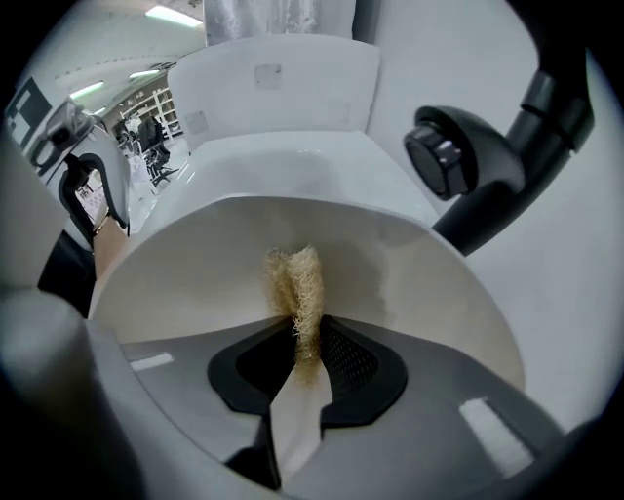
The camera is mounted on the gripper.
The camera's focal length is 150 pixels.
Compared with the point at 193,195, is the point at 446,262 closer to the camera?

Yes

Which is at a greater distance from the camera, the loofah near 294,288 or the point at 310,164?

point at 310,164

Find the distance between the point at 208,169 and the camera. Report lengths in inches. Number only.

8.8

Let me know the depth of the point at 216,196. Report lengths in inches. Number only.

7.6

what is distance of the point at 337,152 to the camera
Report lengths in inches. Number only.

9.7

